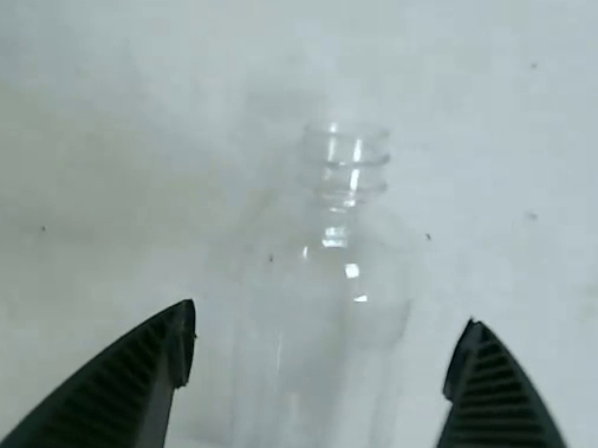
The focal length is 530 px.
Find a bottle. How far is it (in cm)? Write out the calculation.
Position in the image: (325, 281)
Opposite edges: (235, 332), (399, 337)
Apparent size = sqrt((399 - 235)^2 + (337 - 332)^2) = 164 px
True size: about 4.9 cm
Distance from the camera = focal length * true size / apparent size = 530 * 4.9 / 164 = 15.8 cm
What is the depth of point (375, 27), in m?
0.129
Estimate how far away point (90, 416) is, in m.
0.097
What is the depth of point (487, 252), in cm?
14.9
